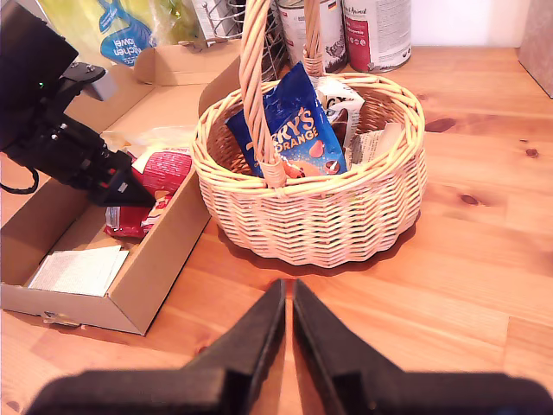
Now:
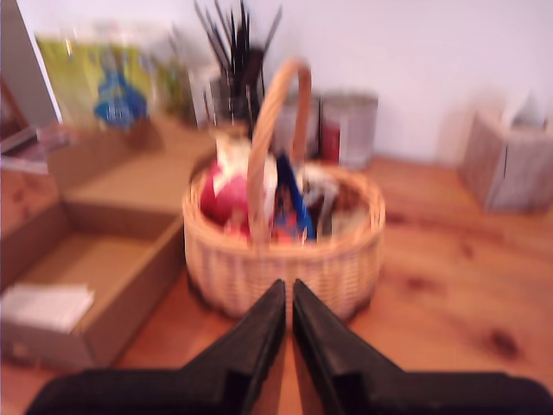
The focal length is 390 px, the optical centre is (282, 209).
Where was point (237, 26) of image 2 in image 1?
out of view
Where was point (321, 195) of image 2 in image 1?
[345, 111]
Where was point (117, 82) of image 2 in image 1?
[116, 13]
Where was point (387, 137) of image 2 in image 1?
[427, 22]
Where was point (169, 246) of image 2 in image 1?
[189, 192]
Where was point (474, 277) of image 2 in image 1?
[540, 182]
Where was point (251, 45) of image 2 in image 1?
out of view
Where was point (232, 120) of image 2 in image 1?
hidden
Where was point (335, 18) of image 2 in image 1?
out of view
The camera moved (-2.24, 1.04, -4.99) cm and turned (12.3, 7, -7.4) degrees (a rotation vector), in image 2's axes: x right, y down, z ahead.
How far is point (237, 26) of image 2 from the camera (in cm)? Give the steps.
In image 1: out of view, so can't triangulate
Estimated depth ≈ 72.8 cm
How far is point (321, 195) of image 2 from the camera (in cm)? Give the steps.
In image 1: (345, 111)
Lens distortion: small
With the camera's turn undone = (345, 111) rotated by (-12.3, -7, 7.4) degrees = (302, 203)
Disparity in x = 302 − 321 = -19 px
Pixels from centre = 302 − 282 = 20 px
Depth = (focal length × move right − pixels from centre × move ahead) / disparity = (390 × (-2.24) − 20 × (-4.99)) / (-19) = (-873.6 − (-99.8)) / (-19) = -773.8 / (-19) = 40.7 cm
